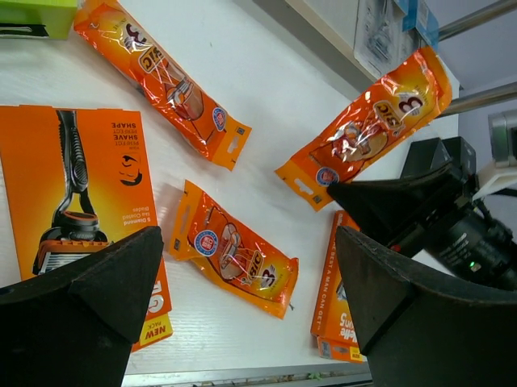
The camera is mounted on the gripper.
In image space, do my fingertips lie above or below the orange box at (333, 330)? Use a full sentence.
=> In the image, the fingertips are above the orange box at (333, 330).
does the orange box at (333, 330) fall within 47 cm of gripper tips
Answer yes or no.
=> yes
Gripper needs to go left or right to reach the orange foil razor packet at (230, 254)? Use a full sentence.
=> To bring the tool in line with the orange foil razor packet at (230, 254), nudge it left.
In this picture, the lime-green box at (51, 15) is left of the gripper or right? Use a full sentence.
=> To line up with the lime-green box at (51, 15), the gripper must shift left.
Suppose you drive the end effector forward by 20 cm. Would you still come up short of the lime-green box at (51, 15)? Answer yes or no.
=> no
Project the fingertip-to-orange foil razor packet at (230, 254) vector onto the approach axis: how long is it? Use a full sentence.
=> To be level with the orange foil razor packet at (230, 254), the gripper must still advance 8.0 cm.
